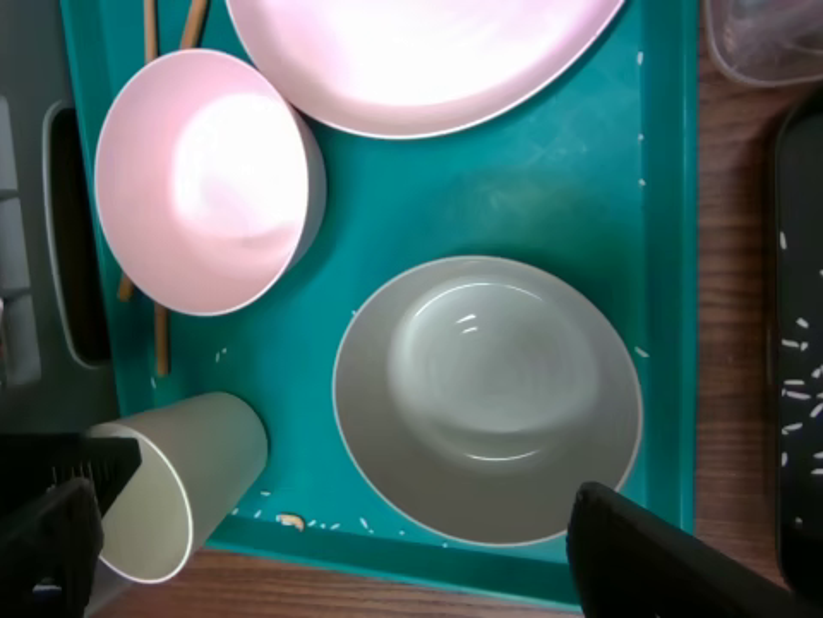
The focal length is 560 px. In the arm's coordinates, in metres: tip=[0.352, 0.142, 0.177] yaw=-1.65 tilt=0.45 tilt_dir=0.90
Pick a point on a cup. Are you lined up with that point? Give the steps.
Cup: at (201, 436)
Going straight down, the gripper lands at: (478, 318)
Error right in the image ≈ -0.123 m
Error up in the image ≈ -0.060 m
Image right, in the arm's axes = (cos(yaw), sin(yaw)) = (cos(-1.65), sin(-1.65)) = (-0.079, -0.997)
Image up, in the arm's axes = (-sin(yaw), cos(yaw)) = (0.997, -0.079)
Move = error right × image right + error up × image up = -0.123 × (-0.079, -0.997) + (-0.060) × (0.997, -0.079) = (-0.050, 0.127) m
Goal = tip + move = (0.352, 0.142) + (-0.050, 0.127) = (0.302, 0.269) m
Length of the move = √((-0.050)² + 0.127²) = 0.136 m
Lined up (within 0.02 m)? 0.136 ≥ 0.02, so no
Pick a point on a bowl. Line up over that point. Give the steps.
Bowl: at (208, 155)
Going straight down, the gripper lands at: (478, 318)
Error right in the image ≈ -0.142 m
Error up in the image ≈ 0.076 m
Image right, in the arm's axes = (cos(yaw), sin(yaw)) = (cos(-1.65), sin(-1.65)) = (-0.079, -0.997)
Image up, in the arm's axes = (-sin(yaw), cos(yaw)) = (0.997, -0.079)
Move = error right × image right + error up × image up = -0.142 × (-0.079, -0.997) + 0.076 × (0.997, -0.079) = (0.087, 0.136) m
Goal = tip + move = (0.352, 0.142) + (0.087, 0.136) = (0.439, 0.278) m
Length of the move = √(0.087² + 0.136²) = 0.161 m
Lined up to begin with (within 0.02 m)? 0.161 ≥ 0.02, so no
